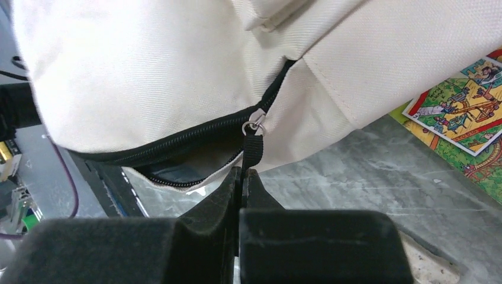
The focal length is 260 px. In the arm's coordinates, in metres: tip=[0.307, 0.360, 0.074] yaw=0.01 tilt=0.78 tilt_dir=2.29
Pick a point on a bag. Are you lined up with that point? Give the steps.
Bag: pixel (148, 65)
Spot straight below the gripper: (294, 143)
Gap right in the picture ≈ -0.063 m
Gap up in the picture ≈ 0.060 m
Picture right, in the arm's axes = (cos(yaw), sin(yaw)) = (cos(0.01), sin(0.01)) = (1.000, 0.010)
Picture up, in the arm's axes = (-sin(yaw), cos(yaw)) = (-0.010, 1.000)
Move = gap right × picture right + gap up × picture up = -0.063 × (1.000, 0.010) + 0.060 × (-0.010, 1.000) = (-0.064, 0.059) m
New position = tip + move = (0.307, 0.360) + (-0.064, 0.059) = (0.243, 0.419) m
Distance to move = √((-0.064)² + 0.059²) = 0.087 m
Lined up (within 0.02 m)? 0.087 ≥ 0.02, so no
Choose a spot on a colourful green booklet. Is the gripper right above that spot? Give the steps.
Colourful green booklet: pixel (467, 112)
Spot straight below the gripper: (294, 143)
Gap right in the picture ≈ 0.098 m
Gap up in the picture ≈ 0.039 m
Picture right, in the arm's axes = (cos(yaw), sin(yaw)) = (cos(0.01), sin(0.01)) = (1.000, 0.010)
Picture up, in the arm's axes = (-sin(yaw), cos(yaw)) = (-0.010, 1.000)
Move = gap right × picture right + gap up × picture up = 0.098 × (1.000, 0.010) + 0.039 × (-0.010, 1.000) = (0.098, 0.040) m
New position = tip + move = (0.307, 0.360) + (0.098, 0.040) = (0.405, 0.400) m
Distance to move = √(0.098² + 0.040²) = 0.106 m
Lined up (within 0.02 m)? 0.106 ≥ 0.02, so no
